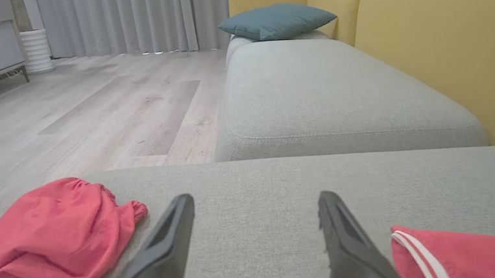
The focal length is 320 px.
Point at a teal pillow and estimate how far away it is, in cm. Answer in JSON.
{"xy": [281, 21], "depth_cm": 159.6}
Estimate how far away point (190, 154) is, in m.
1.312
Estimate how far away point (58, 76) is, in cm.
278.4
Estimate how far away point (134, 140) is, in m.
1.465
